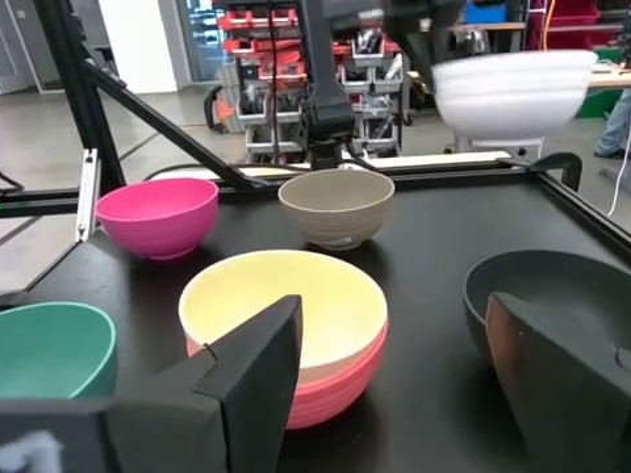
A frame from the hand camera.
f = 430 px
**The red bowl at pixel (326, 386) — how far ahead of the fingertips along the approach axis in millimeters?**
118

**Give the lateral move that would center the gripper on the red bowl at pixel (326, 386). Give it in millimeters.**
26 left

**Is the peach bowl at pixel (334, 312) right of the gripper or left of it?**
left

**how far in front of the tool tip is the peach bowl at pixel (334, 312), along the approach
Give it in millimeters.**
219

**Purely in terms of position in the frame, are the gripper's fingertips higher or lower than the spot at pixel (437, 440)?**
higher

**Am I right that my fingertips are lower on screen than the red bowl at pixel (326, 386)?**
no

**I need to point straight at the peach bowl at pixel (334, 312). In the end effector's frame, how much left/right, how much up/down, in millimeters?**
25 left and 127 down

